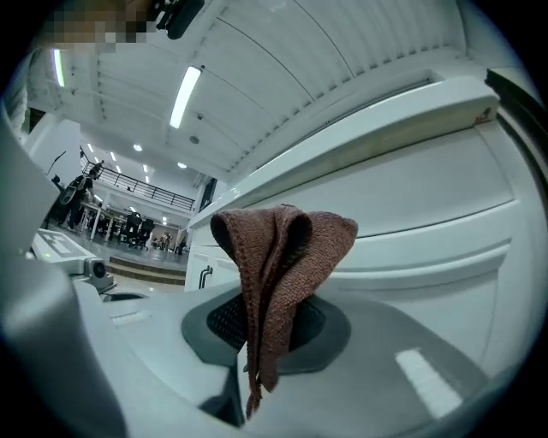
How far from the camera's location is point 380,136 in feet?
0.356

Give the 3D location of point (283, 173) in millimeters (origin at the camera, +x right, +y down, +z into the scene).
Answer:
(17, -65, 200)

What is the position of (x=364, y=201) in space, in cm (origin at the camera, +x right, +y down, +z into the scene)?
(10.9, -1.5, 13.6)

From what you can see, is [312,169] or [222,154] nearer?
[312,169]

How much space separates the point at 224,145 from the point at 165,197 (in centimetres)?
408.6

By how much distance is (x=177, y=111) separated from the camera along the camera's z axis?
5.015ft

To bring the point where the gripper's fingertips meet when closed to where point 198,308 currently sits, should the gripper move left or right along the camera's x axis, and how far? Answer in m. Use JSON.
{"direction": "left", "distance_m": 0.034}

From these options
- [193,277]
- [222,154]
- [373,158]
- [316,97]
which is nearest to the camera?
[373,158]

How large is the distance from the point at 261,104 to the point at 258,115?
0.222 meters

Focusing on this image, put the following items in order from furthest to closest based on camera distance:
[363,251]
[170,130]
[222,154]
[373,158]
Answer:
1. [222,154]
2. [170,130]
3. [373,158]
4. [363,251]

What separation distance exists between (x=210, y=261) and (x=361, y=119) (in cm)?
51.1

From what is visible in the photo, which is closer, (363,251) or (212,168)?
(363,251)

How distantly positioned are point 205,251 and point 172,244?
22.355ft

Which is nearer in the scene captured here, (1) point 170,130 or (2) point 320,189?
(2) point 320,189

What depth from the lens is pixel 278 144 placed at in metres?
2.388

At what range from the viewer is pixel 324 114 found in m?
1.678

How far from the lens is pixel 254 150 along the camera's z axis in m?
2.771

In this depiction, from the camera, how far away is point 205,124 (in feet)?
6.917

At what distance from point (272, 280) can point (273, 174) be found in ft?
0.588

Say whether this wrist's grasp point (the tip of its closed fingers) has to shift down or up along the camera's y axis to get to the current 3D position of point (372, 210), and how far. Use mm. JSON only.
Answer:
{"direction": "up", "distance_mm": 58}

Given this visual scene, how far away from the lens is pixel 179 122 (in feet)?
5.799

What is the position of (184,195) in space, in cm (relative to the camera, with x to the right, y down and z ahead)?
(-392.6, -82.4, 504.3)

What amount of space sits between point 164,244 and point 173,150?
4.629m

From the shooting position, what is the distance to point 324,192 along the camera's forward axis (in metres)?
0.180

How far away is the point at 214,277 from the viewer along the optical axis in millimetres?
345

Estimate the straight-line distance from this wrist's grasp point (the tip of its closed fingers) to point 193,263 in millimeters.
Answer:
606

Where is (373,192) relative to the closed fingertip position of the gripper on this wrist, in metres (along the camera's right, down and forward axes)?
(0.126, -0.078, 0.023)
